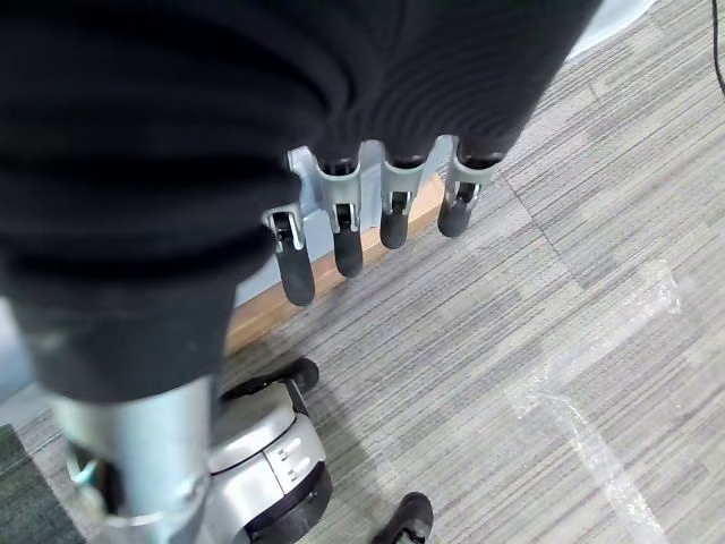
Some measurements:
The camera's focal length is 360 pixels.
viewer distance to the spot at pixel (79, 354) (m): 0.062
estimated depth of the spot at pixel (142, 405) (m): 0.072
the spot at pixel (232, 299) distance from viewpoint (m): 0.070
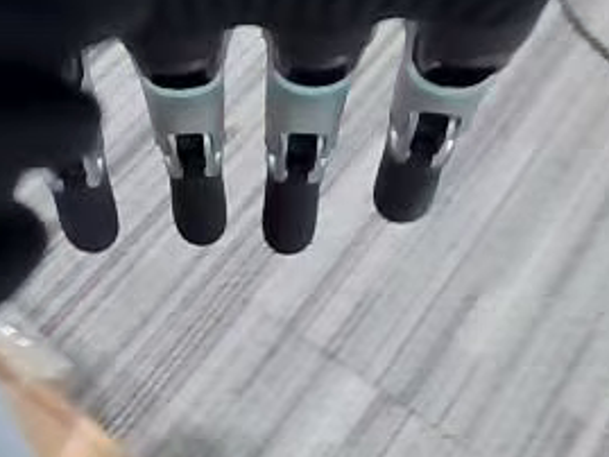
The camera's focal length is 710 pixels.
viewer distance to the spot at pixel (91, 302) (m): 0.628
estimated depth of the spot at pixel (444, 335) (m): 0.641
the spot at pixel (358, 134) distance from viewpoint (m): 0.745
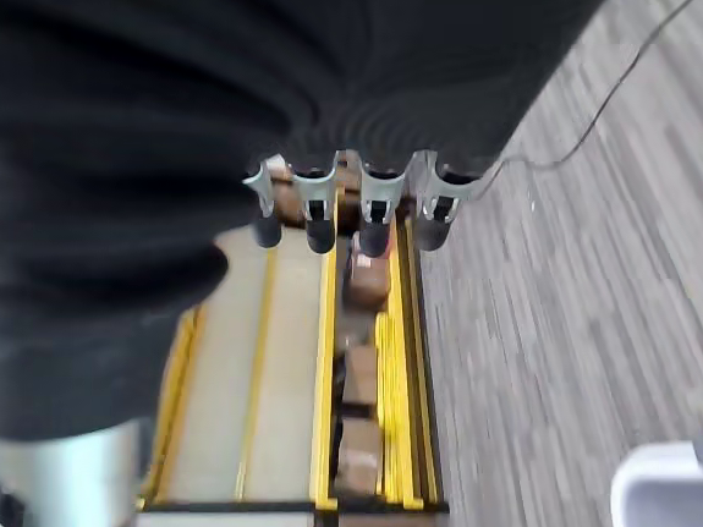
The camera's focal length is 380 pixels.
viewer distance to the spot at pixel (368, 191) (m): 0.151
estimated depth of the spot at pixel (574, 1) (m): 0.065
the spot at pixel (119, 309) distance from viewpoint (m): 0.098
